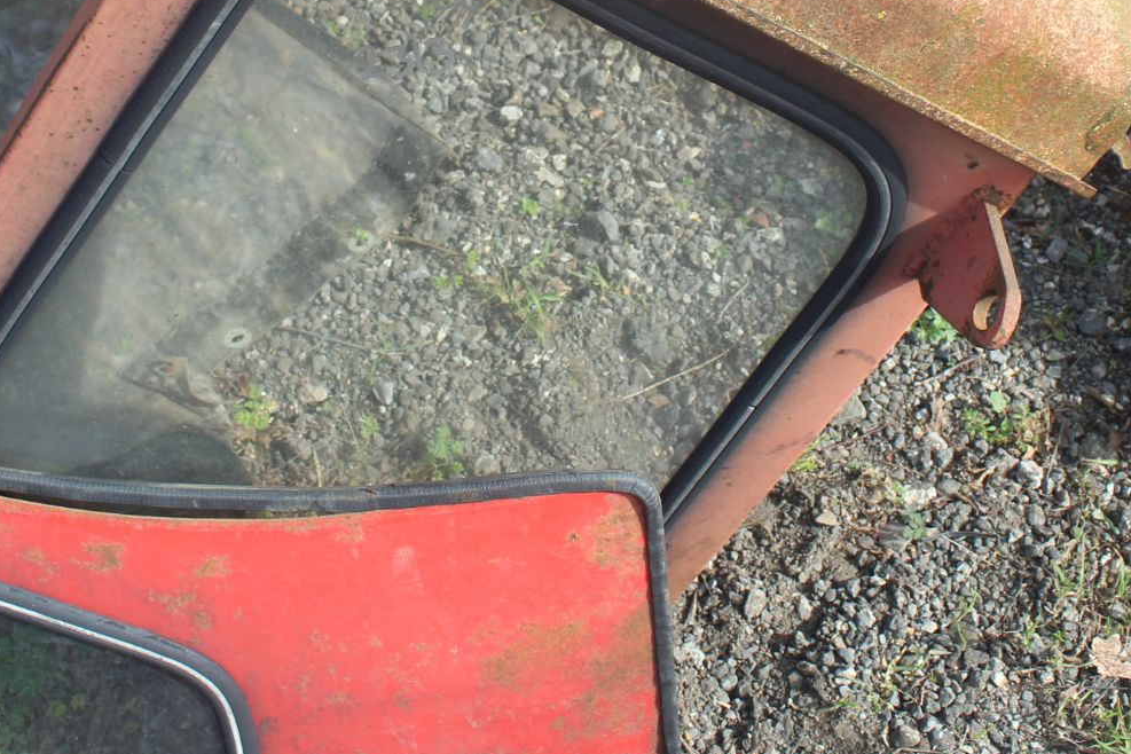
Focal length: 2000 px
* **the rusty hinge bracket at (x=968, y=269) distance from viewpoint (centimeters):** 140
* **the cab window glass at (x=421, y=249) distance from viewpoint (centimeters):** 144
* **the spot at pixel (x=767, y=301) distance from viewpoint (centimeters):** 148
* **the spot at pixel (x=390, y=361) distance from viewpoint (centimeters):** 147
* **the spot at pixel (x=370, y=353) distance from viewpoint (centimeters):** 147
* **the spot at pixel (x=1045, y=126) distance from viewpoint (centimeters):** 133
